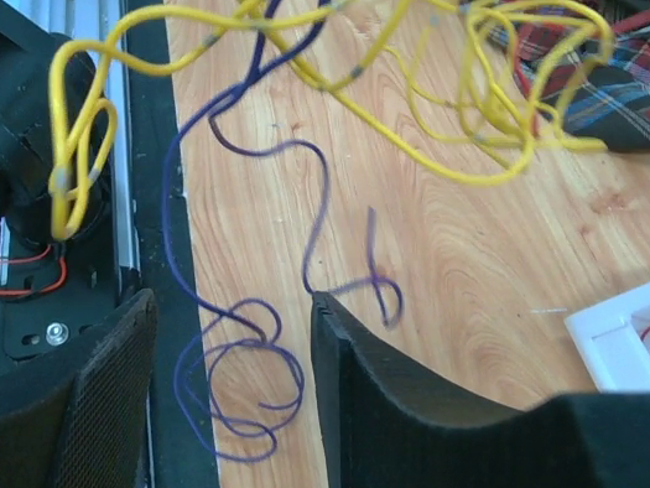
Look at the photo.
The plaid cloth at 645,102 is positioned to the gripper's right.
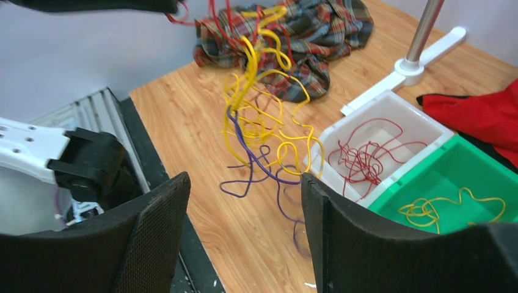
The white bin at 387,107 is positioned to the gripper's right.
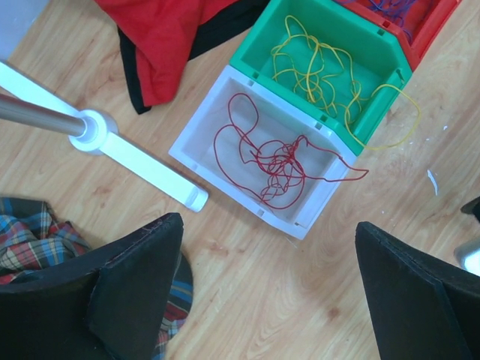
The plaid cloth at 7,239 is positioned to the gripper's left.
